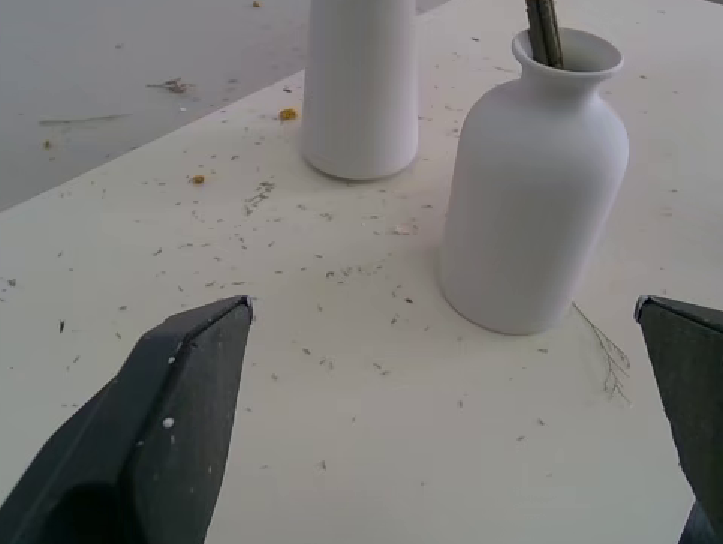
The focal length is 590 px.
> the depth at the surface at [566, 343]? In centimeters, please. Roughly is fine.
30 centimeters
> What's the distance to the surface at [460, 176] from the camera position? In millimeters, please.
269 millimeters
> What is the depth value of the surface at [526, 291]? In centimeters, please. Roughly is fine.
28 centimeters
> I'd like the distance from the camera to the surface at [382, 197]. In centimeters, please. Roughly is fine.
38 centimeters
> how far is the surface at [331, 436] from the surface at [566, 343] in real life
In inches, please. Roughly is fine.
5 inches
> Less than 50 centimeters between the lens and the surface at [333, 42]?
yes
